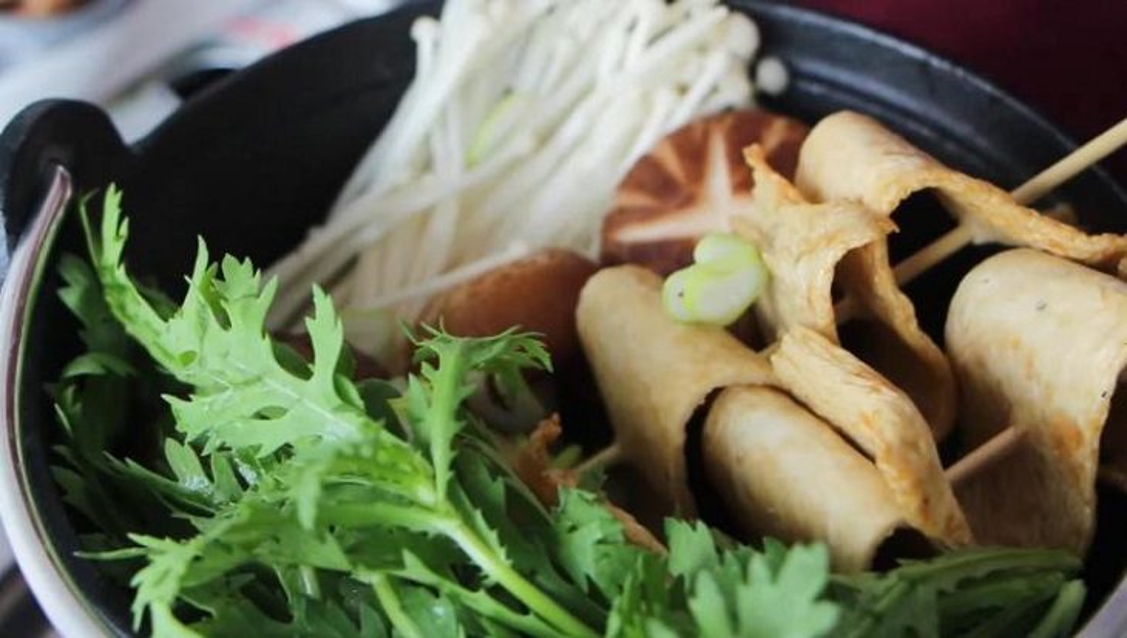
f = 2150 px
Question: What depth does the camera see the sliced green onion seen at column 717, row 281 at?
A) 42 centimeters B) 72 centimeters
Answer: A

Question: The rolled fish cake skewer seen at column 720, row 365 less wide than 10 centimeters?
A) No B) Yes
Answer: B

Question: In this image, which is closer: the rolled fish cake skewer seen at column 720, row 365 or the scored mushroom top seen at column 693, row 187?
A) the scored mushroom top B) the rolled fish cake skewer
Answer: B

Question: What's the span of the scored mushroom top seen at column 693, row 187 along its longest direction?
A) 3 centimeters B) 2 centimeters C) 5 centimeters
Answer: C

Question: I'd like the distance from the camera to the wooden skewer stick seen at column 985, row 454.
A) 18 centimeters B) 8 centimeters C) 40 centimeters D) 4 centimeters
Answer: C

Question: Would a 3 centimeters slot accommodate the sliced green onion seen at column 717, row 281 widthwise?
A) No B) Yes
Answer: B

